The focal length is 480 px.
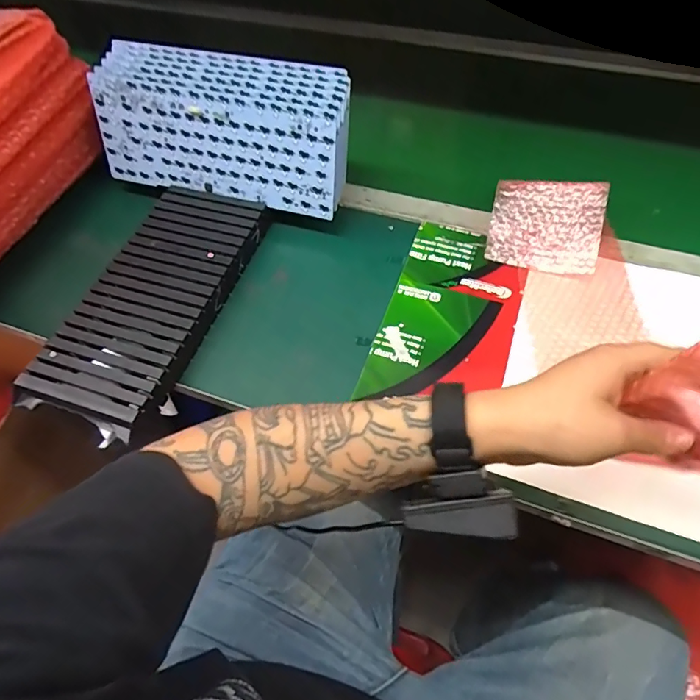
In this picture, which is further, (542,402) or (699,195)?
(699,195)

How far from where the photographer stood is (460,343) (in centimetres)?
49.8

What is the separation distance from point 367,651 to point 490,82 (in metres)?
1.52

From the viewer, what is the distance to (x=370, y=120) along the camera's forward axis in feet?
4.83

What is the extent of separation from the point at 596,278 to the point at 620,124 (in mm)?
1200

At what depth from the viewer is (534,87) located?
4.682 feet

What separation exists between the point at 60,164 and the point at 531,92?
1.35 metres

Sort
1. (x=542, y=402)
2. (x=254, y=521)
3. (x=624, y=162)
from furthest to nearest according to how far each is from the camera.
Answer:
(x=624, y=162) → (x=254, y=521) → (x=542, y=402)

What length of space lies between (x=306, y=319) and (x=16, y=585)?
1.247ft

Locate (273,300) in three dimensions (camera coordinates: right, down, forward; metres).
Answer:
(-0.086, -0.055, 0.532)

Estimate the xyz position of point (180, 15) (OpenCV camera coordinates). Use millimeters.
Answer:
(-429, -845, 1203)

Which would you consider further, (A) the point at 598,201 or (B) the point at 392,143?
(B) the point at 392,143

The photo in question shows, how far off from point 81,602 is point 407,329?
1.237 ft

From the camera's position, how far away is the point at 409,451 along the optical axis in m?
0.31

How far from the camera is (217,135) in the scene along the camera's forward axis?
0.56 meters

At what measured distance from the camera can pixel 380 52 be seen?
50.61 inches

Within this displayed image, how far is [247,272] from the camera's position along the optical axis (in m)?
0.57

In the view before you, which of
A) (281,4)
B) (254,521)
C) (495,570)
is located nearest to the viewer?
(254,521)

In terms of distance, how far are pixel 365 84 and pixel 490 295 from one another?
108.3 centimetres

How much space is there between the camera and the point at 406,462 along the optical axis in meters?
0.31

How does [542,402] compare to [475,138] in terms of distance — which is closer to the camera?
[542,402]

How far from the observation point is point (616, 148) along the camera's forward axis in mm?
1495

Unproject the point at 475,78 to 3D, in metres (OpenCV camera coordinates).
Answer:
(0.376, -0.815, 1.428)
